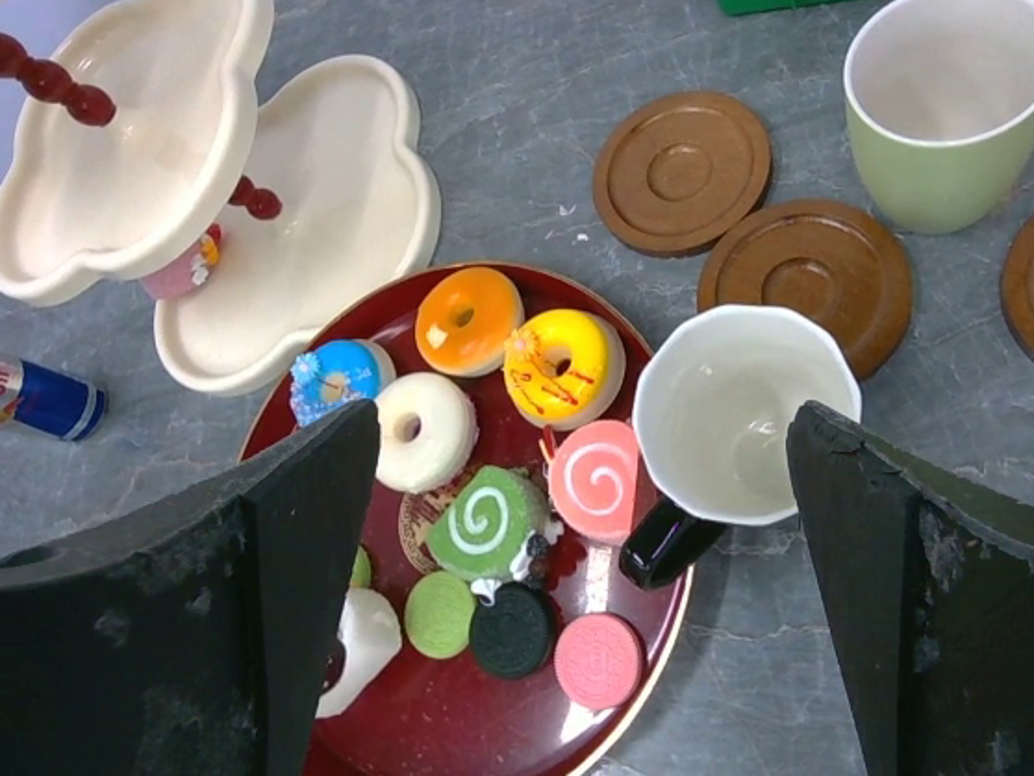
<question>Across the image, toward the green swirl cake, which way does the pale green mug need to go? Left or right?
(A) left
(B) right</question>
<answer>A</answer>
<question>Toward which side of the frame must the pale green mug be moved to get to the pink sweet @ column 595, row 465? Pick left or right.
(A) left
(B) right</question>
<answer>A</answer>
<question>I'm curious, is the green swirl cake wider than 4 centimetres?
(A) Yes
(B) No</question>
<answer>A</answer>
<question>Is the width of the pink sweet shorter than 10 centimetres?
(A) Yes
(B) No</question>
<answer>A</answer>
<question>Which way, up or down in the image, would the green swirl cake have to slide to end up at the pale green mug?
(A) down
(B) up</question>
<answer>B</answer>
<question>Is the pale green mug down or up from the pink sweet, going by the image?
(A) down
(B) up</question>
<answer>B</answer>
